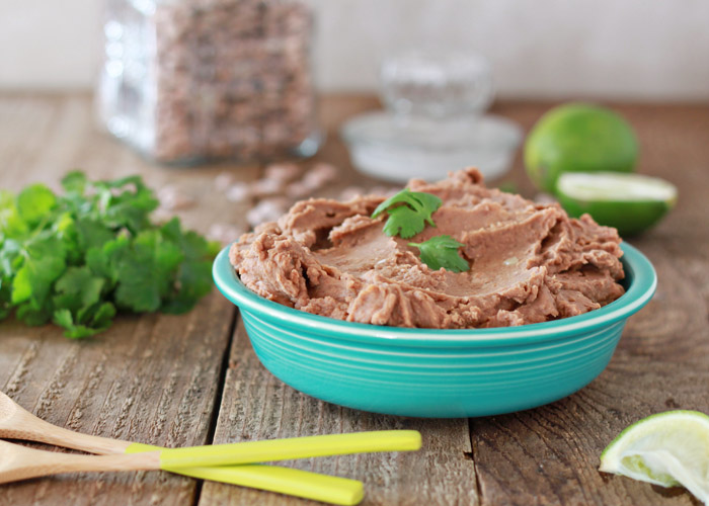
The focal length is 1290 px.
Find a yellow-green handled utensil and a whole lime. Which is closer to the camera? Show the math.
Yellow-green handled utensil: pixel (284, 448), depth ≈ 43.1 cm
Whole lime: pixel (578, 144), depth ≈ 71.6 cm
Comparison: 43.1 < 71.6
Closer: yellow-green handled utensil
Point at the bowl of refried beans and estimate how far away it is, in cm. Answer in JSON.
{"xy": [436, 299], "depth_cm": 45.6}
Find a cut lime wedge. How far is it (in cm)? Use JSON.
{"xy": [617, 198], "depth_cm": 66.2}
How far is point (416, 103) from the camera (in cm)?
82.2
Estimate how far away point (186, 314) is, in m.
0.569
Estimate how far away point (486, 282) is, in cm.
47.7
